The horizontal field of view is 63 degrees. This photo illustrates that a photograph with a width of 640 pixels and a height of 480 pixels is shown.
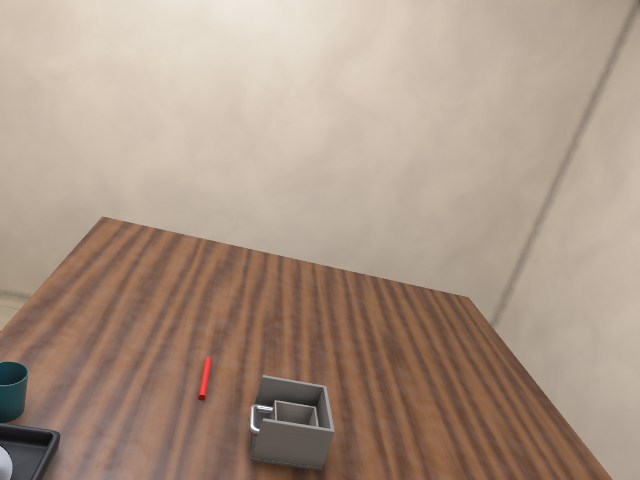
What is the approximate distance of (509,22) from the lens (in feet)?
7.638

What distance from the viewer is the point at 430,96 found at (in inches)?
94.96

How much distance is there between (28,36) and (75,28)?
0.640ft

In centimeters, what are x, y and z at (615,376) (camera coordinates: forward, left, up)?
(200.6, -114.3, -52.8)

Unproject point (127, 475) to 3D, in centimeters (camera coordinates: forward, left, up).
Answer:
(88.0, 32.6, -39.9)

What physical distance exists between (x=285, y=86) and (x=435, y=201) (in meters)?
0.929

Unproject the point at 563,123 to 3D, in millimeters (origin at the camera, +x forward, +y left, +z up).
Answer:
(2526, -1186, 567)

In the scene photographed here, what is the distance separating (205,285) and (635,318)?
1.608 m

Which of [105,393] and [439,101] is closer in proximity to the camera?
[105,393]

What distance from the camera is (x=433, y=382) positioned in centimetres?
143.5

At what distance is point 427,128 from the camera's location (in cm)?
246.6

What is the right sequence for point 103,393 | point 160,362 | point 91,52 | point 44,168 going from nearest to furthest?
point 103,393 → point 160,362 → point 91,52 → point 44,168

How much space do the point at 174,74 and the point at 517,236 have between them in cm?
187.2

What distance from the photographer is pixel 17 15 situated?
2.118 m

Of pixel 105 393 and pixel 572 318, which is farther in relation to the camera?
pixel 572 318

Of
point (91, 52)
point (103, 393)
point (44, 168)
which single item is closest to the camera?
point (103, 393)

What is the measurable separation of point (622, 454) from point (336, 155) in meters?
1.670

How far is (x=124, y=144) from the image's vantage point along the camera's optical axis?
234.8 cm

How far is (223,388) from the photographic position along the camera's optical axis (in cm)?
116.0

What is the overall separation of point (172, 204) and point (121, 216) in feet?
0.814

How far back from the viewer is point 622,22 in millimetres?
2379

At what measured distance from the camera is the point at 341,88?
2.357m

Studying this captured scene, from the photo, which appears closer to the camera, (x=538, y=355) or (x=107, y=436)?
(x=107, y=436)
